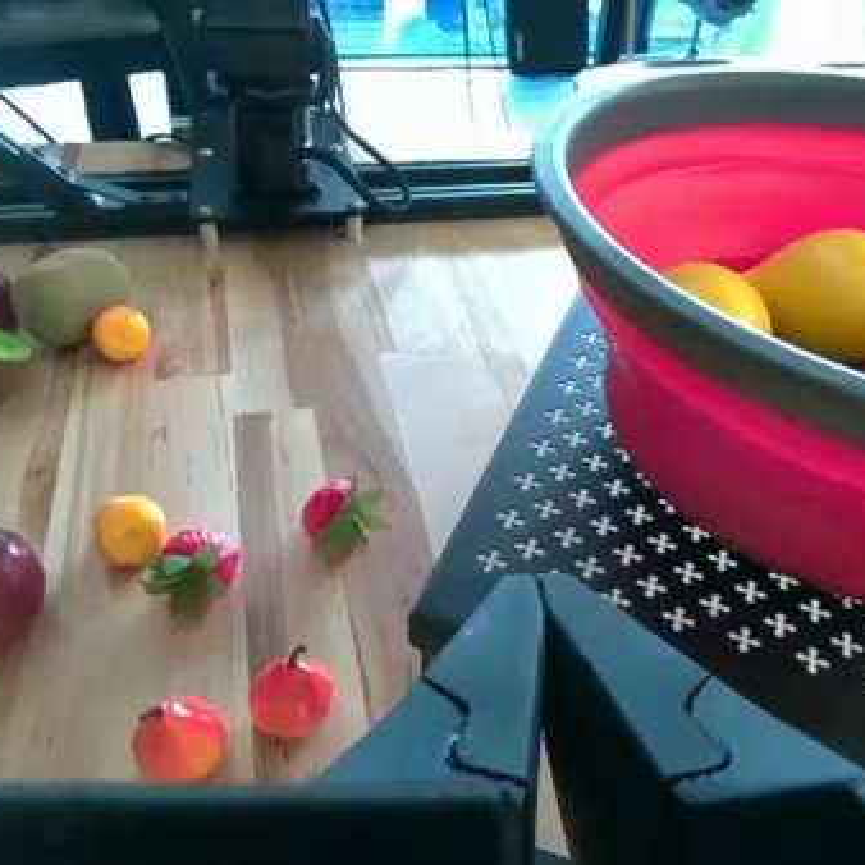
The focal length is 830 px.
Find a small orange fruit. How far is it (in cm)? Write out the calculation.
Location: (131, 525)
Opposite edges: (130, 495), (130, 566)
Span in pixels = 566 - 495 = 71 px
Physical span ≈ 3.2 cm
Distance from the camera = focal length × physical span / span in pixels = 830 × 3.2 / 71 = 37.4 cm
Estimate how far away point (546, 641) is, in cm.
8.7
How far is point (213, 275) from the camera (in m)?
0.571
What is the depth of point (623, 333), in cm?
18.4
